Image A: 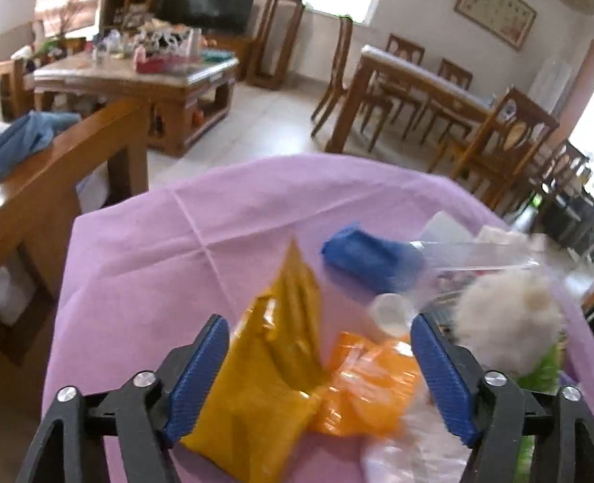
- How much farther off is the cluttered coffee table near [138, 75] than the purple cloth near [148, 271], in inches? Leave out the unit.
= 40.4
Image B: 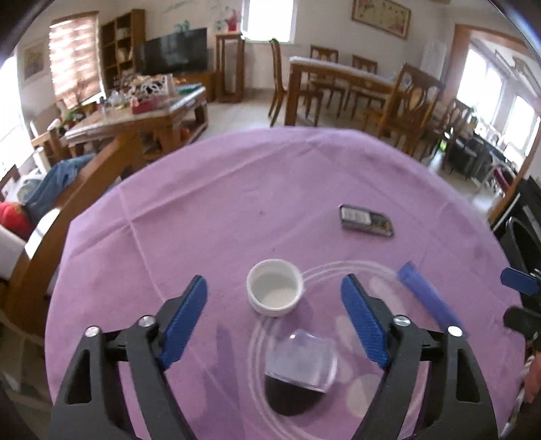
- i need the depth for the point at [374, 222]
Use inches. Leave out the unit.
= 8.3
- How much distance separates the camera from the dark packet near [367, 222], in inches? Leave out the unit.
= 8.3
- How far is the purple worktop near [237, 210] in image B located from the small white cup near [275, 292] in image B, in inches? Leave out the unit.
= 3.8
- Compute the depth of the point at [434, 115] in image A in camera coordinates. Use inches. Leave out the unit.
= 98.9
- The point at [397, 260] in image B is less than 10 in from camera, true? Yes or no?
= yes
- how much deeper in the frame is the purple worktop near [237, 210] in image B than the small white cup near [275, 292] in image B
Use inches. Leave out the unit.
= 2.4
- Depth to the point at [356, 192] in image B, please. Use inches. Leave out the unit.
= 9.6
